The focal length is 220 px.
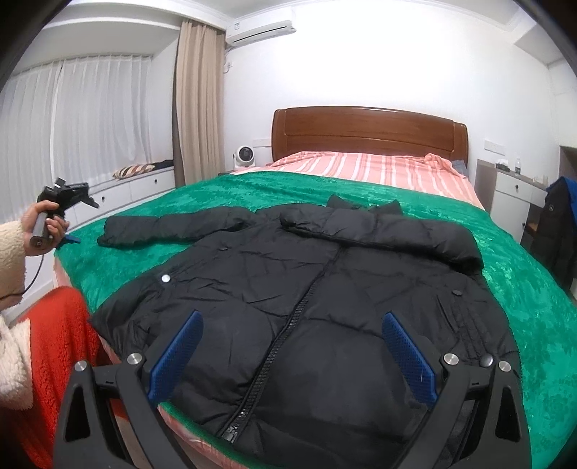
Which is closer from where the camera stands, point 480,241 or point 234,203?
point 480,241

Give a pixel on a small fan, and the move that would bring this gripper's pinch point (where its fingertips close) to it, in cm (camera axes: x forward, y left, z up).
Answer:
(244, 154), offset (226.1, 55.9, 113.5)

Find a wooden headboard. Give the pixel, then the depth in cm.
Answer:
[367,130], 174.5 cm

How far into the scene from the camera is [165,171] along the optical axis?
6.937 feet

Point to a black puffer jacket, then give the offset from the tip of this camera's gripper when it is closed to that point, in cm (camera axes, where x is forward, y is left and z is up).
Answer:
(306,288), offset (13.4, -1.7, -1.3)

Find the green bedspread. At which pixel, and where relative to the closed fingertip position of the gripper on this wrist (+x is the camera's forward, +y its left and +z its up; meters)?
[223, 194], offset (0.750, 0.289, 0.261)

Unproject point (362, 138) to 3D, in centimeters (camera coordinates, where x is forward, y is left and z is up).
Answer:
(178.6, -65.8, 101.1)

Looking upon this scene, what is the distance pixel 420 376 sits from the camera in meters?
0.063

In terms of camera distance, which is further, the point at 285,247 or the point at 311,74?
the point at 311,74

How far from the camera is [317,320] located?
208 mm

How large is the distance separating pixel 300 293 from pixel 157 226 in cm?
45.7

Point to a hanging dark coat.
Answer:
[555, 231]

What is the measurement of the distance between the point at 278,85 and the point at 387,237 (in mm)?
2463

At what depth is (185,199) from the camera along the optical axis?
85.5cm

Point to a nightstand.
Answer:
(511,194)

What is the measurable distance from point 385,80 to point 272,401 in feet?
7.899

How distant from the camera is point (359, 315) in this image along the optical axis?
0.686 feet

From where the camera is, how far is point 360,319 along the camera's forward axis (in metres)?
0.204

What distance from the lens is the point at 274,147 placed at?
2.246m

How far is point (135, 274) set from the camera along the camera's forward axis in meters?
0.352

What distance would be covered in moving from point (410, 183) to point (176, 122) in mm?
2423

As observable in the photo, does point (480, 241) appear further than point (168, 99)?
No

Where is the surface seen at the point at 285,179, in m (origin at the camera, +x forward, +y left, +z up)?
(1.125, 0.033, 0.359)
